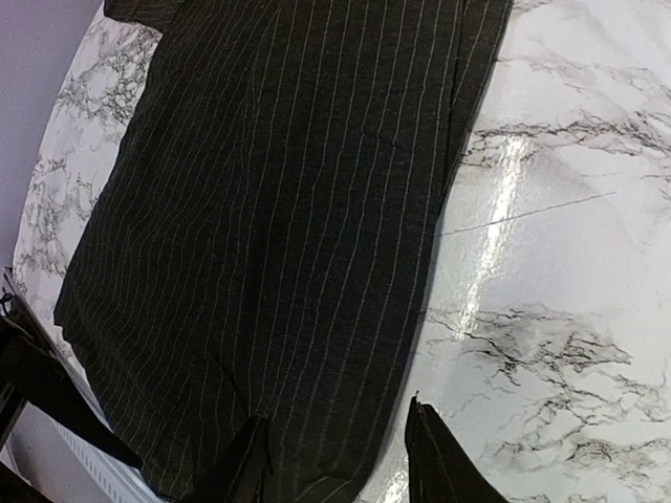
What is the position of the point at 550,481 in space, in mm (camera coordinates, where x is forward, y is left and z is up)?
(138, -118, -123)

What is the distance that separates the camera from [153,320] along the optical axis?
0.886 ft

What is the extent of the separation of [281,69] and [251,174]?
0.082 m

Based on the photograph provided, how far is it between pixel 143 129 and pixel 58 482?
542 mm

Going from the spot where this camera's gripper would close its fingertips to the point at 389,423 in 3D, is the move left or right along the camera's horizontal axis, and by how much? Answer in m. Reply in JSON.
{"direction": "right", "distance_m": 0.033}

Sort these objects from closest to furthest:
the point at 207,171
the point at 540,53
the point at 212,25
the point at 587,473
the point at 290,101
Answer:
the point at 587,473
the point at 540,53
the point at 290,101
the point at 207,171
the point at 212,25

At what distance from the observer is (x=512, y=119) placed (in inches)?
6.81

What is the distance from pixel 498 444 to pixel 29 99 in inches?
31.61

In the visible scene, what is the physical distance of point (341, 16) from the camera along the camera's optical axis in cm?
22.0

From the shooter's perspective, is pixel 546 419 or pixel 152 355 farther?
pixel 152 355

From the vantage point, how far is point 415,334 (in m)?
0.184

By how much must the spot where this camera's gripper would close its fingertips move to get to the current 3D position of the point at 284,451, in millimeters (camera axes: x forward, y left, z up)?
(104, 27, -73)

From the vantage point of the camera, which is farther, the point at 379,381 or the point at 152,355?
the point at 152,355

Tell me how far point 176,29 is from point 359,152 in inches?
10.91

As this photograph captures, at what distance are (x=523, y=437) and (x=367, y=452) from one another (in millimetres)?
86

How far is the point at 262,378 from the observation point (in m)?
0.214

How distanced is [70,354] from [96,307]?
109mm

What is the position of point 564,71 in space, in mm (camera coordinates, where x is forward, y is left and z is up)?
(160, -137, 102)

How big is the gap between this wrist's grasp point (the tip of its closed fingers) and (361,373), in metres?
0.096

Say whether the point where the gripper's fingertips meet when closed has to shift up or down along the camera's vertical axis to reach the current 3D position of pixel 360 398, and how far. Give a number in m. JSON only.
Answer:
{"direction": "down", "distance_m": 0.030}

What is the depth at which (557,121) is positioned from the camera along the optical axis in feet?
0.528

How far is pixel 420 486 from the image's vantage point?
0.077m

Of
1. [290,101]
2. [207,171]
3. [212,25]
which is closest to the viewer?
[290,101]

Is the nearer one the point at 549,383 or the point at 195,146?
the point at 549,383

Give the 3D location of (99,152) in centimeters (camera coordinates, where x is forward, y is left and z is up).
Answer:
(36.4, 27.3, 11.5)

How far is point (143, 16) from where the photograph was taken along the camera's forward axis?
1.215 ft

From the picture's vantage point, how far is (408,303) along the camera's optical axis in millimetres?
182
